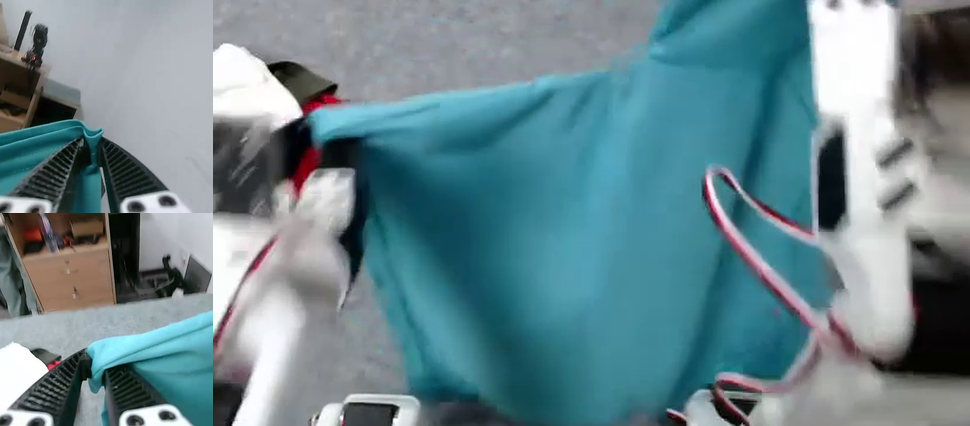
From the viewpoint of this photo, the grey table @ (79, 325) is 0.50m away.
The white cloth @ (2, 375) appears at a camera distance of 0.38m.
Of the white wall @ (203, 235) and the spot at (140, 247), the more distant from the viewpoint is the spot at (140, 247).
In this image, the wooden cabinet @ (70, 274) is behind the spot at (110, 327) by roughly 0.79m.
